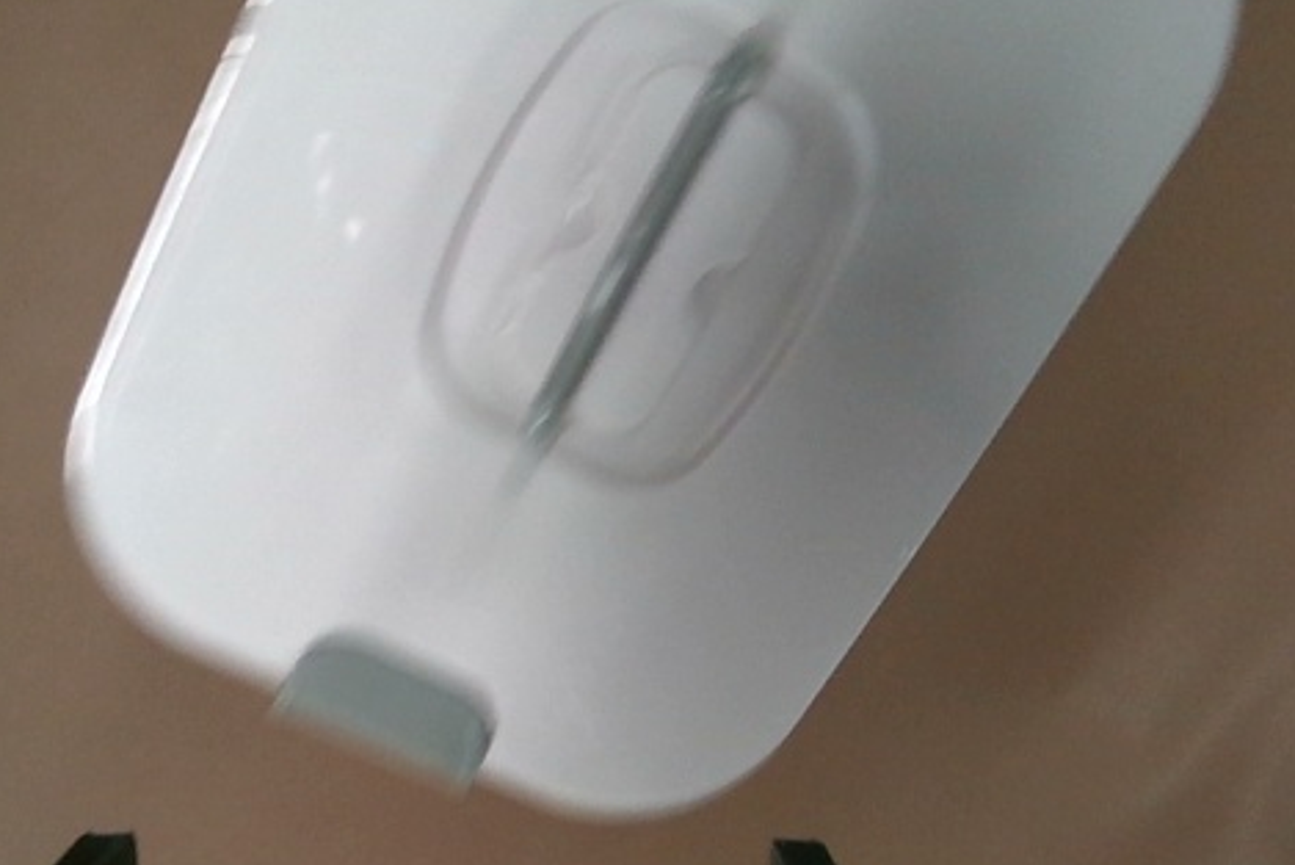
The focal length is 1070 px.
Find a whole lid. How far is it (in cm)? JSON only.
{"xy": [324, 338], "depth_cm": 29.5}
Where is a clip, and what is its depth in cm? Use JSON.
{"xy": [385, 706], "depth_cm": 32.1}
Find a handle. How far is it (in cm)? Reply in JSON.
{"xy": [650, 241], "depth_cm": 29.5}
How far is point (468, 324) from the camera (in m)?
0.300
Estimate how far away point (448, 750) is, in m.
0.324
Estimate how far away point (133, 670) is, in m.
0.477
